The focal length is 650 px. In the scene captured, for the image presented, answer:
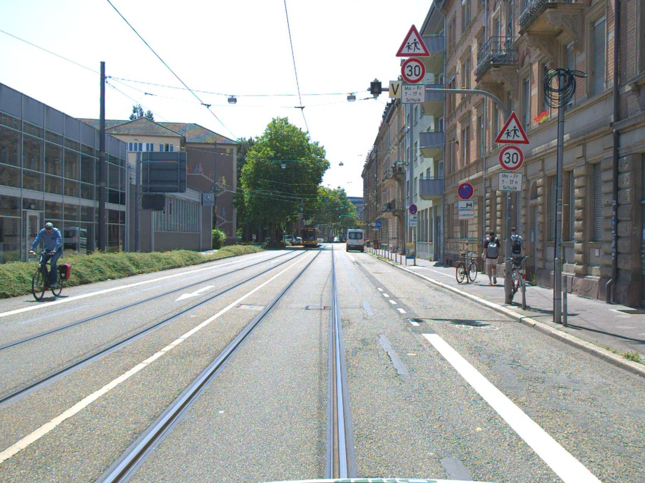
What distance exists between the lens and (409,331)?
1118 cm

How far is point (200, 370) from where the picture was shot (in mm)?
7711

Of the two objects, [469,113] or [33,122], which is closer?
[33,122]

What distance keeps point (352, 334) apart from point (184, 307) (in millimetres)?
5151

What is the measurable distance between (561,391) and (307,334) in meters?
4.75

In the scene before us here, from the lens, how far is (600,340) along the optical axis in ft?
32.5

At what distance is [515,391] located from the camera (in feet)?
22.7

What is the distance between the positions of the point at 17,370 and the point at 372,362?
13.7 ft

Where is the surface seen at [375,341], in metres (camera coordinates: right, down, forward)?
(0.81, 1.44, 9.75)

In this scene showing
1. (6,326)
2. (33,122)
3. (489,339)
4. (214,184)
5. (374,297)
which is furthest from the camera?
(214,184)

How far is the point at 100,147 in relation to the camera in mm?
36801

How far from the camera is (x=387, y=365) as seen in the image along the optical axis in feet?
26.6

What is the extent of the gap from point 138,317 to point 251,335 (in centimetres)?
298

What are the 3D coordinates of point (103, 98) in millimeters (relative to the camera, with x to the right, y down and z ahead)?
(-12210, -7657, 36901)

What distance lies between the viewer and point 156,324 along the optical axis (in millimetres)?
11565

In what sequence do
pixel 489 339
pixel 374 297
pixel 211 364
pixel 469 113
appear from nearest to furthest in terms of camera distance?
pixel 211 364
pixel 489 339
pixel 374 297
pixel 469 113

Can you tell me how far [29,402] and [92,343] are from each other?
352 cm

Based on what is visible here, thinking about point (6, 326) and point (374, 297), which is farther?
point (374, 297)

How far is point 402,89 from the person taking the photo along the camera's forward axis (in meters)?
15.6

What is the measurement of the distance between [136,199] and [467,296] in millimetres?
30118

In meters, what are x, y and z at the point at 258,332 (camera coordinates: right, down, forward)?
(-1.07, 1.46, 10.99)

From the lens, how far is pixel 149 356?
8618mm

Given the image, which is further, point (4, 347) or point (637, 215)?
point (637, 215)
